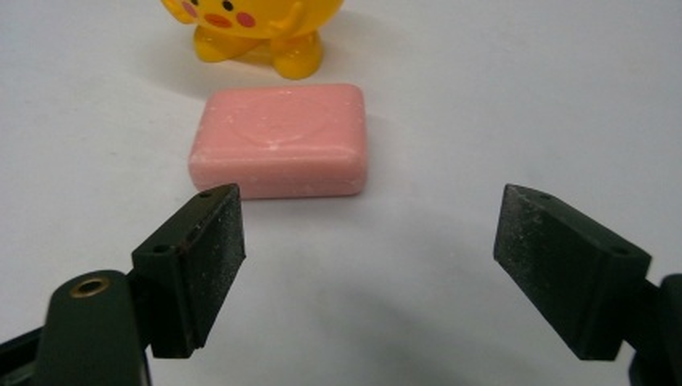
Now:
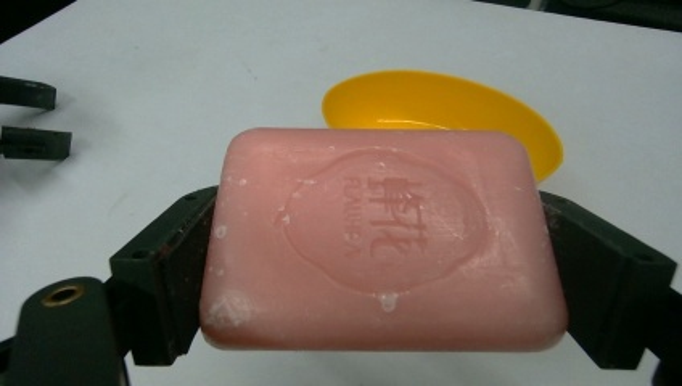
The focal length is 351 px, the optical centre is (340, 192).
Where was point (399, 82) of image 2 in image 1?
out of view
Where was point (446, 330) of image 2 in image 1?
moved
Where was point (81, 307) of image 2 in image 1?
on the gripper
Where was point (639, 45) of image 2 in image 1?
out of view
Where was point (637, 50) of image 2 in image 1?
out of view
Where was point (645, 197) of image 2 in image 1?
[461, 40]
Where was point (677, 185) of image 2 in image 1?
[488, 31]
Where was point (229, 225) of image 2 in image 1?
moved
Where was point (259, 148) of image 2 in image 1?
moved
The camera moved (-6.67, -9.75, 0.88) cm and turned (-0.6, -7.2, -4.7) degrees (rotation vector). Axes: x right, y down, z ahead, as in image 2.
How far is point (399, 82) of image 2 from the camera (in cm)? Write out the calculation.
Match in image 1: out of view, so can't triangulate
Estimated depth ≈ 21.4 cm
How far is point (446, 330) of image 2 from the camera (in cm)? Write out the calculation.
Match in image 1: it moved, so can't triangulate
Estimated depth ≈ 6.7 cm
